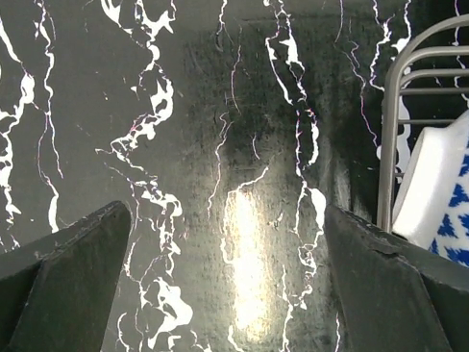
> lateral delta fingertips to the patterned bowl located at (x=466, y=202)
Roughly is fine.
right 79 millimetres
